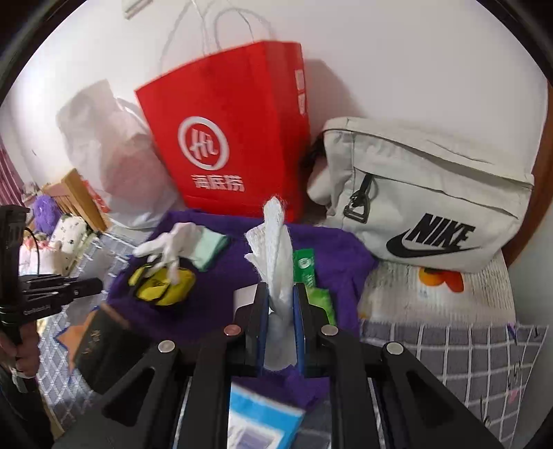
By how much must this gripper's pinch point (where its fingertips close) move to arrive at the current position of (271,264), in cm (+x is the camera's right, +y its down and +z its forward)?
(-0.7, -1.9, -0.4)

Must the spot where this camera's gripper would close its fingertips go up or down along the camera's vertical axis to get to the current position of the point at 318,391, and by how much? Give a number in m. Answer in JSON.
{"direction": "down", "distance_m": 0.102}

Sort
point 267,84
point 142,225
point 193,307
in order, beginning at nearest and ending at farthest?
point 267,84
point 193,307
point 142,225

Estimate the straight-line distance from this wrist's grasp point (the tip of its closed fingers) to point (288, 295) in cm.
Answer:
0.7

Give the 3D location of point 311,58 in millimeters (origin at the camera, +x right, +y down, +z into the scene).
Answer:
(44, -260, 230)

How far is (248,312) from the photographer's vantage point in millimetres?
93

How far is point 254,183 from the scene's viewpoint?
0.930 ft

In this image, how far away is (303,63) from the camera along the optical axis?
0.739ft

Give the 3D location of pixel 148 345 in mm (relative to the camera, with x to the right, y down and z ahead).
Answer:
(-185, 154, 225)

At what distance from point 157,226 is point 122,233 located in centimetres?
15.8

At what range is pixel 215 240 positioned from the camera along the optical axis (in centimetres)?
32.7

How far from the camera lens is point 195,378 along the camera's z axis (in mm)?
53

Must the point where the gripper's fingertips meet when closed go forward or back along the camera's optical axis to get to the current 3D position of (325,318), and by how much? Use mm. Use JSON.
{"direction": "back", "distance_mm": 37}

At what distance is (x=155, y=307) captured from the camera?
236 mm

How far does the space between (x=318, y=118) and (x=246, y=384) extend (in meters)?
0.365

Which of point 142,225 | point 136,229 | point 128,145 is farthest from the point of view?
point 136,229

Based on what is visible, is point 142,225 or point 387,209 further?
point 142,225

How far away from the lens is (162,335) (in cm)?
20.9

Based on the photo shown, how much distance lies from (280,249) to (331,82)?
0.276 meters

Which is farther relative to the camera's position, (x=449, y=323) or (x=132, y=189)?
(x=132, y=189)

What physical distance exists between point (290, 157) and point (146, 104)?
0.786 feet

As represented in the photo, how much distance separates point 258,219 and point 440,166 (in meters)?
0.258

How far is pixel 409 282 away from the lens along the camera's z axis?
25.0cm

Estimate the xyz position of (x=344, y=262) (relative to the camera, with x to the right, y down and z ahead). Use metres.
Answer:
(0.077, 0.033, 0.250)

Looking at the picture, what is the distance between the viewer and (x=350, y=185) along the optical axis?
0.250m

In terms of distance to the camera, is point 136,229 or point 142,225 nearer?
point 142,225

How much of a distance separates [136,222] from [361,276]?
1.367 feet
